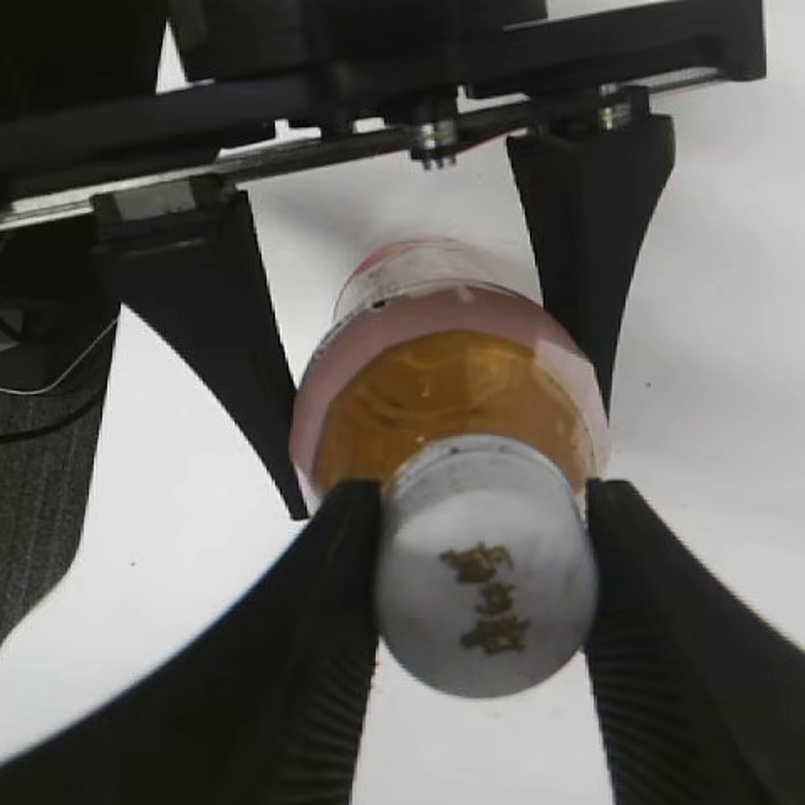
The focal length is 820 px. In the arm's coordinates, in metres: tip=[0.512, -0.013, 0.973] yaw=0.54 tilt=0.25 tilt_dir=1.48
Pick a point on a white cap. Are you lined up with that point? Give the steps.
White cap: pixel (485, 581)
Where the gripper would land: (485, 544)
Offset right in the image ≈ -0.004 m
Offset up in the image ≈ 0.006 m (measured in the arm's xy plane; from this camera angle, the point appears below the landing spot)
Image right, in the arm's axes = (cos(yaw), sin(yaw)) = (cos(0.54), sin(0.54)) = (0.858, 0.514)
Image up, in the arm's axes = (-sin(yaw), cos(yaw)) = (-0.514, 0.858)
Move = offset right × image right + offset up × image up = -0.004 × (0.858, 0.514) + 0.006 × (-0.514, 0.858) = (-0.007, 0.003) m
Target = tip + move = (0.512, -0.013) + (-0.007, 0.003) = (0.505, -0.010) m
Length of the move = √((-0.007)² + 0.003²) = 0.008 m
Lined up (within 0.02 m)? 0.008 < 0.02, so yes
